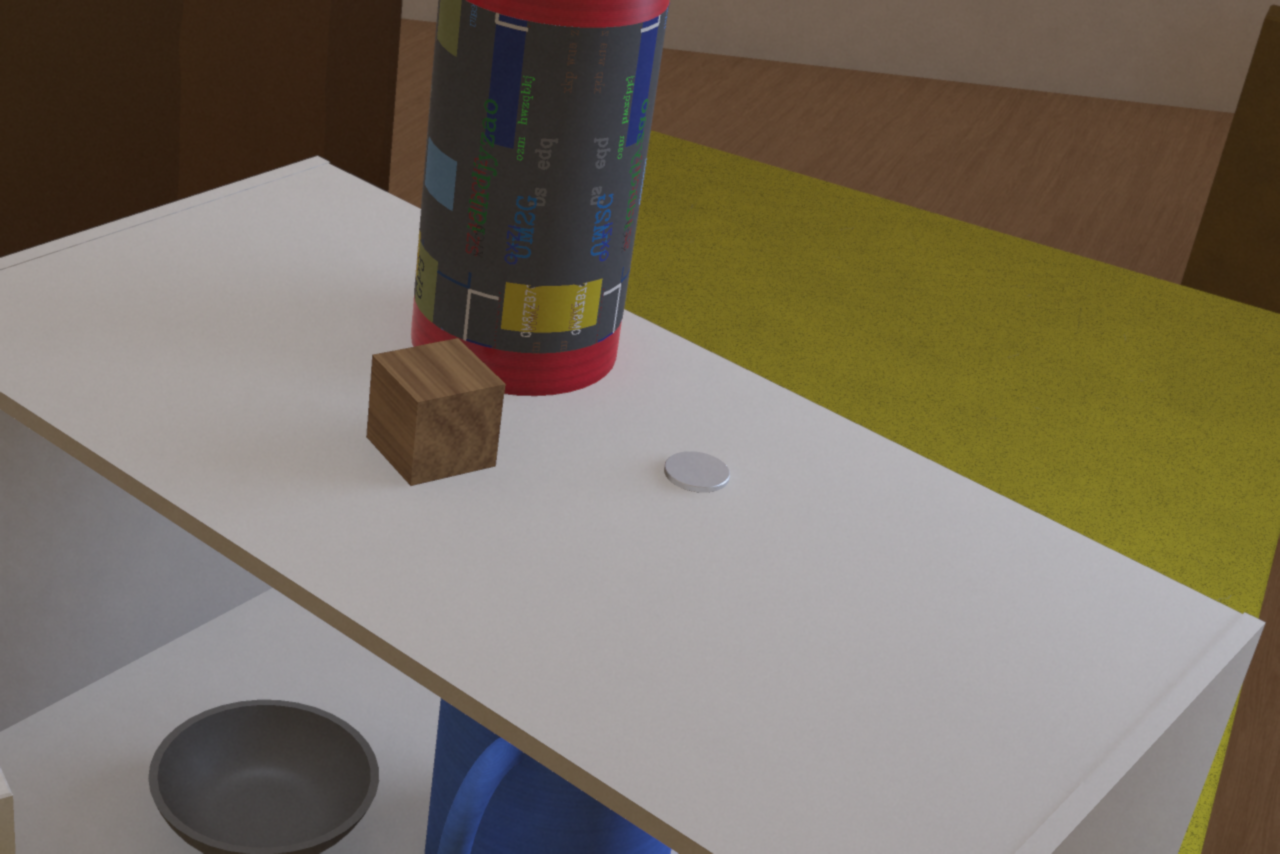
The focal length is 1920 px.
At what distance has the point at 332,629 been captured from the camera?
767 millimetres

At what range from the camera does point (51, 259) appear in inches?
24.12

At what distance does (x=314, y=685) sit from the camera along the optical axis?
28.98 inches

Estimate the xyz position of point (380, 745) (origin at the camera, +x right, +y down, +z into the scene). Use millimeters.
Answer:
(-96, 118, 712)

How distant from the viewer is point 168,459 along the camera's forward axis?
20.68 inches

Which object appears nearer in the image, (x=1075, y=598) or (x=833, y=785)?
(x=833, y=785)

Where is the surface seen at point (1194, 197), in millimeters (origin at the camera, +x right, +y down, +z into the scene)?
(1052, -435, 3640)

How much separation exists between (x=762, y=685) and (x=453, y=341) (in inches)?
5.54

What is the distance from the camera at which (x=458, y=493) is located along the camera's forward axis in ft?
1.740

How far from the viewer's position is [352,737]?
2.230ft

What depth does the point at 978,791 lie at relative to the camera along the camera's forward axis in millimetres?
453

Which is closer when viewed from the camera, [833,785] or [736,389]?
[833,785]

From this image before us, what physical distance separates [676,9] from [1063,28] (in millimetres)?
802

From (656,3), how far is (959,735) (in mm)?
216

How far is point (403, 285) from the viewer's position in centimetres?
63.0

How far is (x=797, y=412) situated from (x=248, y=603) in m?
0.284
